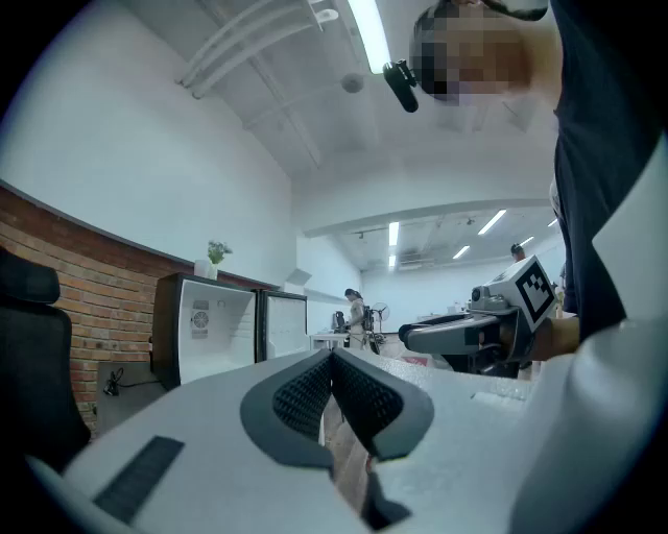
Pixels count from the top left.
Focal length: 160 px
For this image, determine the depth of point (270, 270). 5.4 feet.
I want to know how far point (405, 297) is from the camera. 16.7 feet.
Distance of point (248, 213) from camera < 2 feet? No.
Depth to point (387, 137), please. 5.7 feet.
